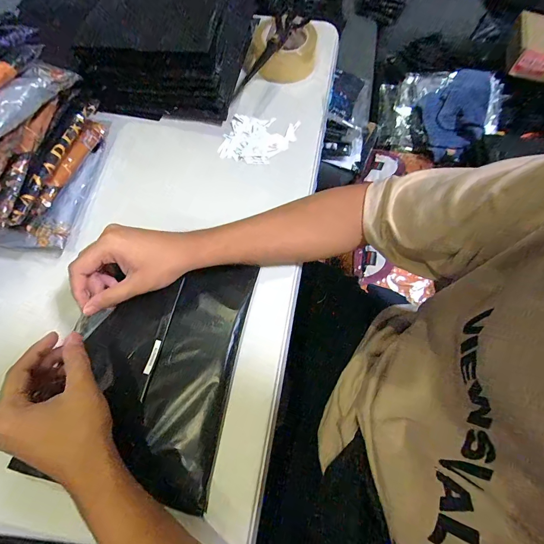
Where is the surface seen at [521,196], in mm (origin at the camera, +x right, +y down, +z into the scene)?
(212, -64, 267)

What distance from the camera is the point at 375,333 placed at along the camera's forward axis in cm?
50.9

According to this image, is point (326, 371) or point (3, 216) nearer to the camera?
point (3, 216)

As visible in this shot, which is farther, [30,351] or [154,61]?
[154,61]

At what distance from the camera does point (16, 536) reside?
12.81 inches

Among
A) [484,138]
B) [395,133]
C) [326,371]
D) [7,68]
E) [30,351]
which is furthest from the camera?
[395,133]

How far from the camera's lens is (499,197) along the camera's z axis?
28.3cm

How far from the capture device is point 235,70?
1.827ft

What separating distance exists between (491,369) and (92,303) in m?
0.39

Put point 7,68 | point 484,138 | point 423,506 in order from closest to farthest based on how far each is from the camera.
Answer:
point 423,506
point 7,68
point 484,138

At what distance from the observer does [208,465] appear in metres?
0.34

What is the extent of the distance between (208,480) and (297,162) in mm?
444

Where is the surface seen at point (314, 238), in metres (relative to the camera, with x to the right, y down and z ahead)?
(0.053, -0.042, 0.391)

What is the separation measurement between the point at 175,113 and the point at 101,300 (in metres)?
0.37

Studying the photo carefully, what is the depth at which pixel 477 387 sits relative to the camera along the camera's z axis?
282 mm

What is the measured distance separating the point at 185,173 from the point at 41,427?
0.40m

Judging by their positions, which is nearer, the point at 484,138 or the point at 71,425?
the point at 71,425

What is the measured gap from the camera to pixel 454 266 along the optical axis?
1.201 feet

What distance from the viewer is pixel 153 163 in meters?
0.53

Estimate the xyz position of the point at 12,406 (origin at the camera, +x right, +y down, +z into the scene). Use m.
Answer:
(-0.220, 0.114, 0.267)

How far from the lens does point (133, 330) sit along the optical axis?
0.37m

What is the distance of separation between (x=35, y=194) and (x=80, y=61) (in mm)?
235

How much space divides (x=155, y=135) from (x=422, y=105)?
0.75 metres
